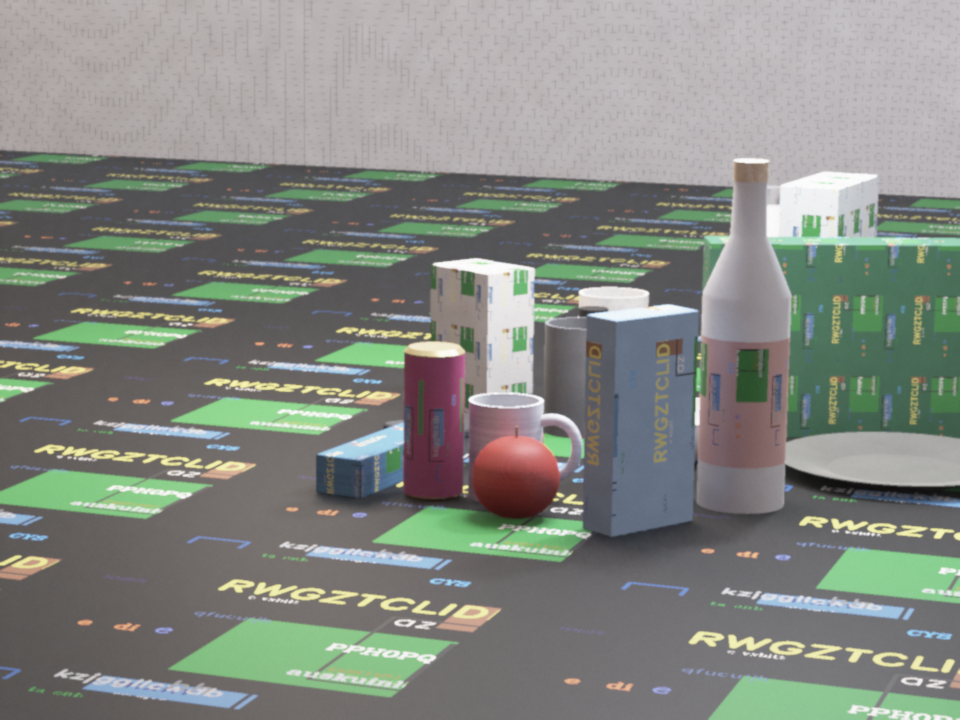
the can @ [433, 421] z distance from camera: 2.11 m.
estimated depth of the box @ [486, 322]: 2.47 m.
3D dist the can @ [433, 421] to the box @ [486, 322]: 0.38 m.
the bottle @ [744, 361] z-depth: 2.08 m.
